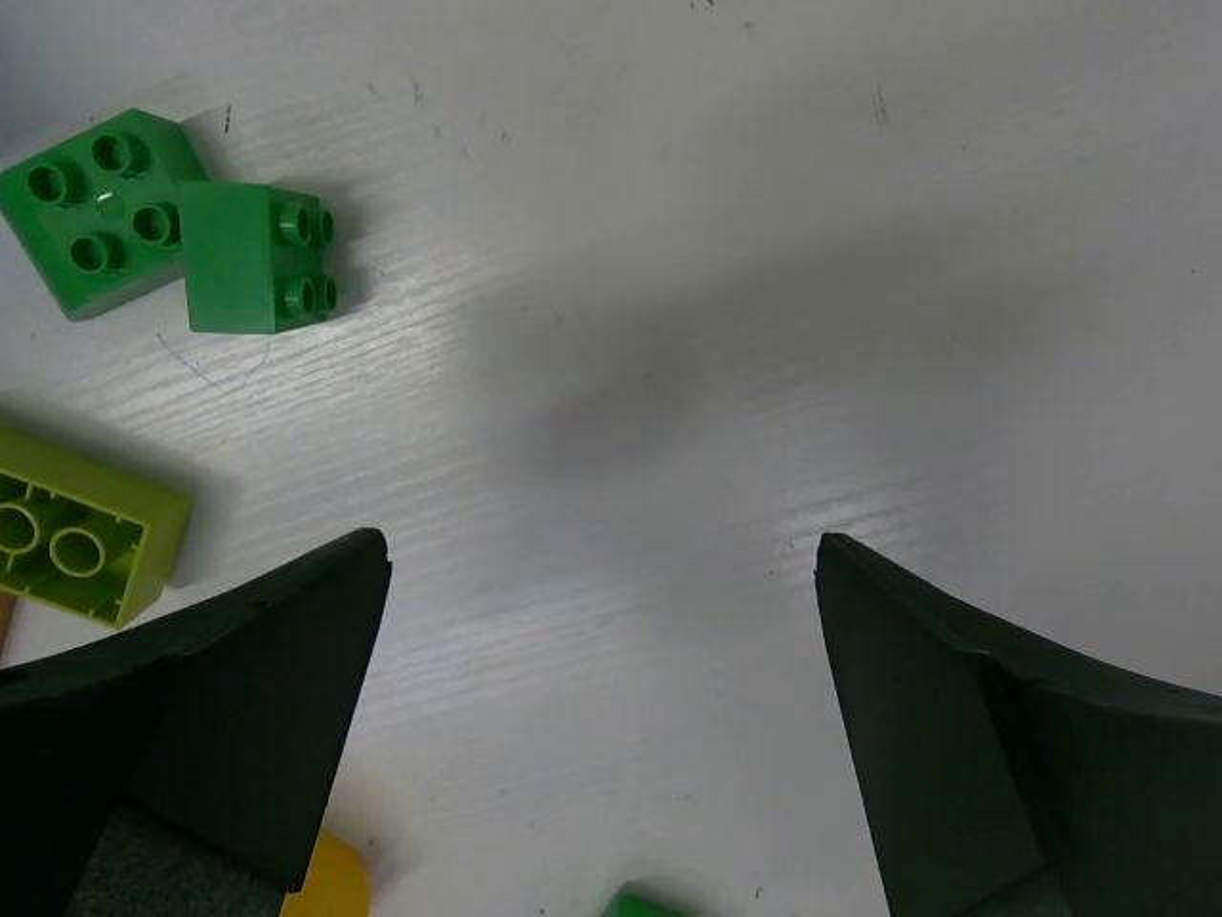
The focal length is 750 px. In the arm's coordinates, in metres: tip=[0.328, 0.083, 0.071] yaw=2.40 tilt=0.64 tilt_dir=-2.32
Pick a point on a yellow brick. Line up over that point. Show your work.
Yellow brick: pixel (329, 885)
Spot straight below the gripper: (607, 474)
Offset right in the image ≈ -0.082 m
Offset up in the image ≈ -0.118 m
Image right, in the arm's axes = (cos(yaw), sin(yaw)) = (cos(2.40), sin(2.40)) = (-0.737, 0.675)
Image up, in the arm's axes = (-sin(yaw), cos(yaw)) = (-0.675, -0.737)
Move = offset right * image right + offset up * image up = -0.082 * (-0.737, 0.675) + (-0.118) * (-0.675, -0.737) = (0.140, 0.032) m
Target = tip + move = (0.328, 0.083) + (0.140, 0.032) = (0.468, 0.115) m
Length of the move = sqrt(0.140^2 + 0.032^2) = 0.144 m
Lined up already (within 0.02 m)? 0.144 >= 0.02, so no
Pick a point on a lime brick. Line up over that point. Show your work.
Lime brick: pixel (86, 545)
Spot straight below the gripper: (607, 474)
Offset right in the image ≈ -0.133 m
Offset up in the image ≈ -0.013 m
Image right, in the arm's axes = (cos(yaw), sin(yaw)) = (cos(2.40), sin(2.40)) = (-0.737, 0.675)
Image up, in the arm's axes = (-sin(yaw), cos(yaw)) = (-0.675, -0.737)
Move = offset right * image right + offset up * image up = -0.133 * (-0.737, 0.675) + (-0.013) * (-0.675, -0.737) = (0.107, -0.080) m
Target = tip + move = (0.328, 0.083) + (0.107, -0.080) = (0.435, 0.003) m
Length of the move = sqrt(0.107^2 + (-0.080)^2) = 0.134 m
Lined up already (within 0.02 m)? 0.134 >= 0.02, so no
